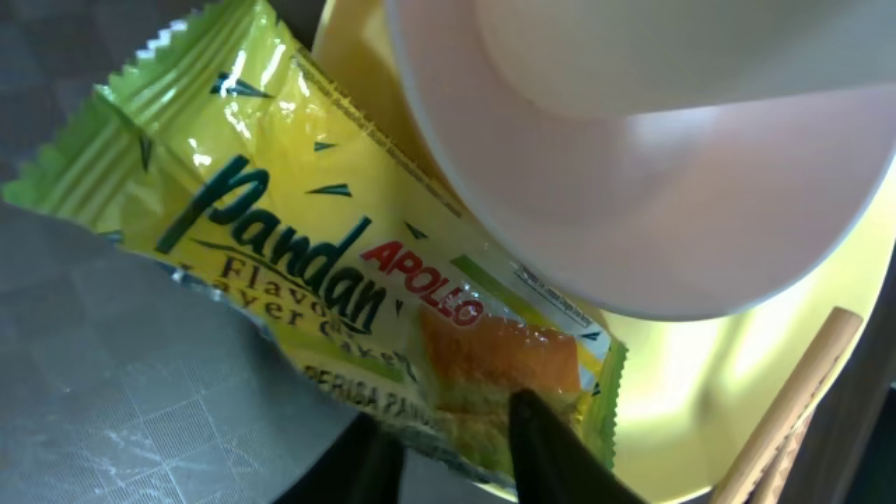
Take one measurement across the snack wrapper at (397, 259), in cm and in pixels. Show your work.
Actual size ≈ 12.7 cm
Endpoints: (107, 84), (615, 391)
Size in the image = √((615 - 107)² + (391 - 84)²) = 594 px
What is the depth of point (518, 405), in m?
0.088
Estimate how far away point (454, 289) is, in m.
0.096
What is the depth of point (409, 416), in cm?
8.7
